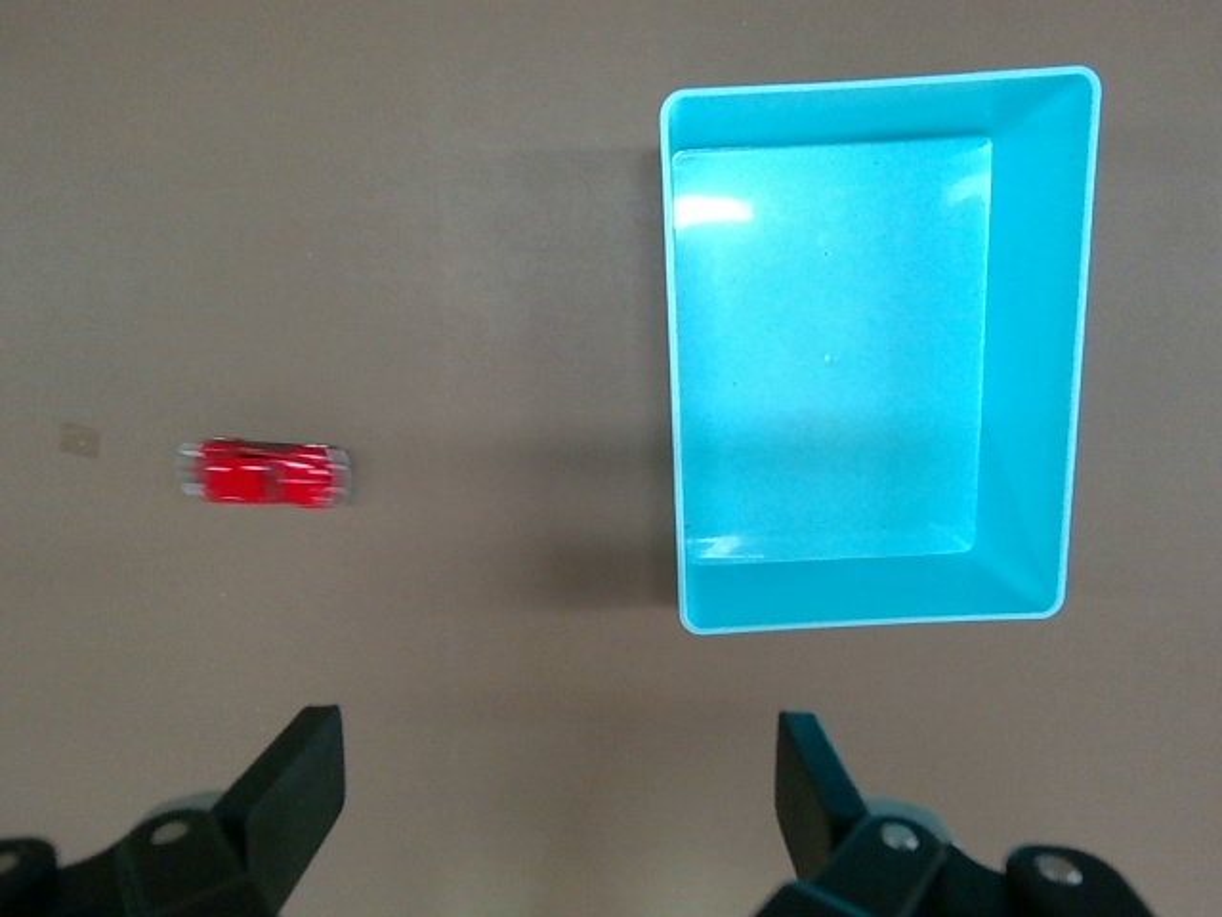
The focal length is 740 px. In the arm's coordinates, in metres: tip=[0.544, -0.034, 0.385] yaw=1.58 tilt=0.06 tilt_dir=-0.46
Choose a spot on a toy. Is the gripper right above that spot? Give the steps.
Toy: at (264, 474)
Where the gripper would land: (609, 456)
Error right in the picture: about -0.248 m
Error up in the picture: about -0.008 m
Picture right, in the arm's axes = (cos(yaw), sin(yaw)) = (cos(1.58), sin(1.58)) = (-0.009, 1.000)
Picture up, in the arm's axes = (-sin(yaw), cos(yaw)) = (-1.000, -0.009)
Move = error right * picture right + error up * picture up = -0.248 * (-0.009, 1.000) + (-0.008) * (-1.000, -0.009) = (0.010, -0.248) m
Target = tip + move = (0.544, -0.034) + (0.010, -0.248) = (0.554, -0.282) m
Length of the move = sqrt(0.010^2 + (-0.248)^2) = 0.248 m
Lined up (within 0.02 m)? 0.248 >= 0.02, so no
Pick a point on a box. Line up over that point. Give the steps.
Box: at (1070, 342)
Where the gripper would land: (609, 456)
Error right in the picture: about 0.275 m
Error up in the picture: about 0.080 m
Picture right, in the arm's axes = (cos(yaw), sin(yaw)) = (cos(1.58), sin(1.58)) = (-0.009, 1.000)
Picture up, in the arm's axes = (-sin(yaw), cos(yaw)) = (-1.000, -0.009)
Move = error right * picture right + error up * picture up = 0.275 * (-0.009, 1.000) + 0.080 * (-1.000, -0.009) = (-0.082, 0.274) m
Target = tip + move = (0.544, -0.034) + (-0.082, 0.274) = (0.462, 0.240) m
Length of the move = sqrt((-0.082)^2 + 0.274^2) = 0.286 m
Lined up before the move (within 0.02 m)? 0.286 >= 0.02, so no
